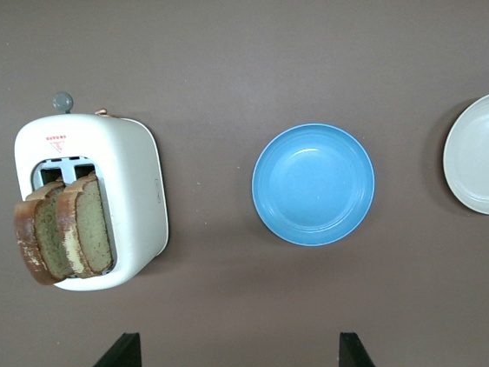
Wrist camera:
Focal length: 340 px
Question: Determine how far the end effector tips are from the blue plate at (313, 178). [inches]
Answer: 16.8

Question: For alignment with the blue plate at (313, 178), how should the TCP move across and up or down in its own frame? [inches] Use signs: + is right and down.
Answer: 3.7, -3.3

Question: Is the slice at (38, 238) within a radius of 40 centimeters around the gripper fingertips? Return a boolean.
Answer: True

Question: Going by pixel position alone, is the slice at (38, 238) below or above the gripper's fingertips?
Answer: Above

